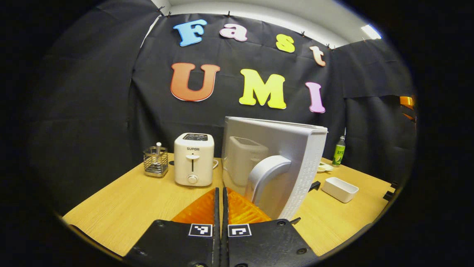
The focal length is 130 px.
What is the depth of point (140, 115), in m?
0.709
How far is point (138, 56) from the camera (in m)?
0.630
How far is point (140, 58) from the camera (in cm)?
64.0
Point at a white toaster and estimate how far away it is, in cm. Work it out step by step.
Position in the image: (193, 143)
Opposite edges: (174, 159), (213, 159)
Size in the image = 213 − 174 = 39 px
Physical size ≈ 11.2 cm
Depth = focal length × physical size ÷ size in the image = 130 × 11.2 ÷ 39 = 37.3 cm
